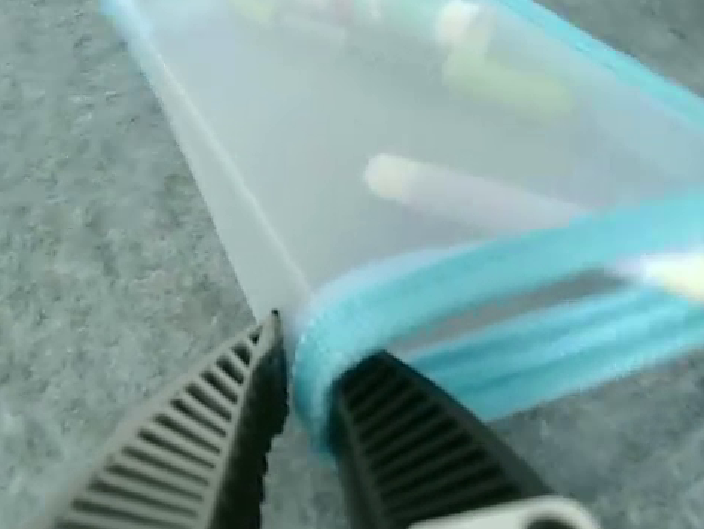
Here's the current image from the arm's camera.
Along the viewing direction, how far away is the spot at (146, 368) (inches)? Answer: That's 7.6 inches.
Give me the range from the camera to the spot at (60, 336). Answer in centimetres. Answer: Its depth is about 20.0 centimetres.
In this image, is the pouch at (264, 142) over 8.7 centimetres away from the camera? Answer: Yes
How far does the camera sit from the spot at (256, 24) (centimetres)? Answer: The spot at (256, 24) sits about 22.5 centimetres away.
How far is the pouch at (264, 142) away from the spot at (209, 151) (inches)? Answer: The distance is about 0.7 inches.
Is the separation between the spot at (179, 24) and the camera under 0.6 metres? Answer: Yes
